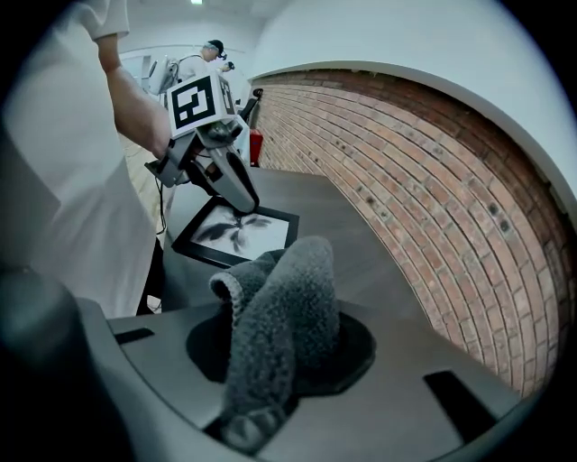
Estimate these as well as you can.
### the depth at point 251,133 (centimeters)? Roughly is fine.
175

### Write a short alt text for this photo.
A gripper holds a grey fluffy cloth near a grey table while another handheld gripper with a black-and-white marker reaches toward a framed picture.

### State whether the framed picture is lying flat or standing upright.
Lying flat on the table

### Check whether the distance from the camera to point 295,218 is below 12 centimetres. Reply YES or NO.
NO

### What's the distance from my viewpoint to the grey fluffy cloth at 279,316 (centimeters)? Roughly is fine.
8

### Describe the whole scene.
A wide-angle view shows a grey table beside a brick wall, with a grey fluffy cloth in the foreground and a black-framed picture behind it. A person in a white shirt stands on the left, with a gripper bearing a black-and-white square marker held over the picture. Another person in a dark cap is visible in the background.

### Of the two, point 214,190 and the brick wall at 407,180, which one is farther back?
brick wall at 407,180

